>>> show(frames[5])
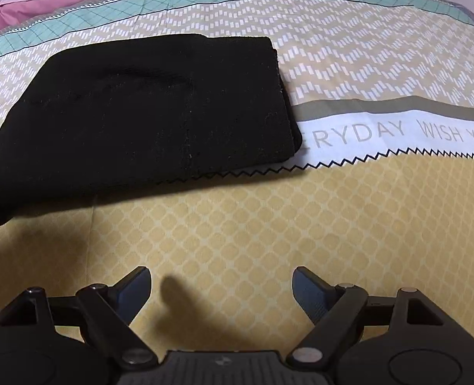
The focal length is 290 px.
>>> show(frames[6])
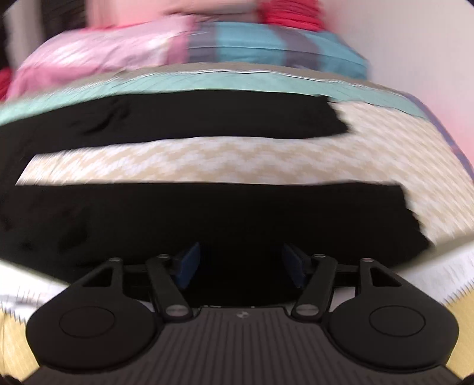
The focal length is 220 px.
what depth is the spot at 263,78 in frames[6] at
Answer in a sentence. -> The spot at 263,78 in frames[6] sits 335 millimeters from the camera.
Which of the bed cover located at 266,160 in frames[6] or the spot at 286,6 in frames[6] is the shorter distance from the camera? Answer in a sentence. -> When the bed cover located at 266,160 in frames[6] and the spot at 286,6 in frames[6] are compared by distance to the camera, the closer is the bed cover located at 266,160 in frames[6].
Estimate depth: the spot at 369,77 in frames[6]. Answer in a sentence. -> Along the camera's viewing axis, the spot at 369,77 in frames[6] is 719 millimeters out.
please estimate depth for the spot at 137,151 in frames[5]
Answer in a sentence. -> Along the camera's viewing axis, the spot at 137,151 in frames[5] is 184 millimeters out.
